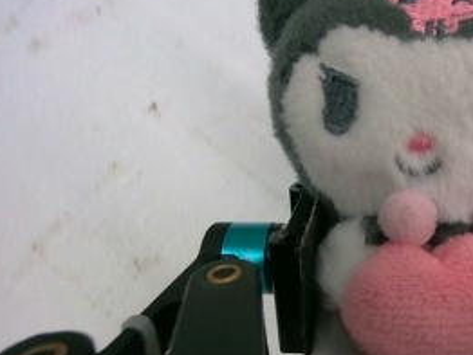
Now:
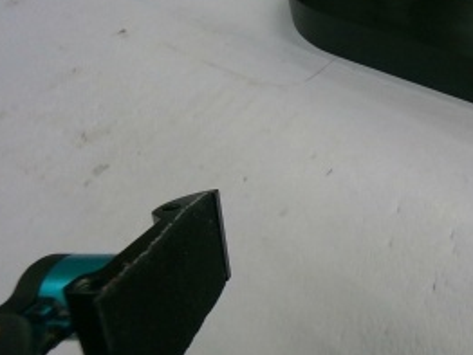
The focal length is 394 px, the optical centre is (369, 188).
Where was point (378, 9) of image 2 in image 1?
hidden
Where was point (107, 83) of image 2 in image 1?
[148, 191]
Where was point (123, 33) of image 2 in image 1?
[154, 110]
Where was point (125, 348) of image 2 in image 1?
on the gripper
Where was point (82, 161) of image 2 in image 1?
[139, 299]
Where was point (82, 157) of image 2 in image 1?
[138, 294]
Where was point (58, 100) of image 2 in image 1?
[105, 210]
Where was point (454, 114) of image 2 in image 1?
out of view
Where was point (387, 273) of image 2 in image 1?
out of view
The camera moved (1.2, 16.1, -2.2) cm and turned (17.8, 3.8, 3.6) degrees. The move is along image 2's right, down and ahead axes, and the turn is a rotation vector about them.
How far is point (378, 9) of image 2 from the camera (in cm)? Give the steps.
Same point in image 1: hidden, so can't triangulate
Depth by eye ~ 30.1 cm
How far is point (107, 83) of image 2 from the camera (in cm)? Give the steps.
Same point in image 1: (148, 191)
Lens distortion: small
With the camera's turn undone = (148, 191) rotated by (-17.8, -3.8, -3.6) degrees = (102, 337)
Parallax in y = 337 - 83 = 254 px
Pixels from centre = 337 - 188 = 149 px
Depth = (focal length * move down - pixels from centre * move ahead) / parallax = (394 * 16.1 - 149 * (-2.2)) / 254 = (6343.4 - (-327.8)) / 254 = 6671.2 / 254 = 26.3 cm
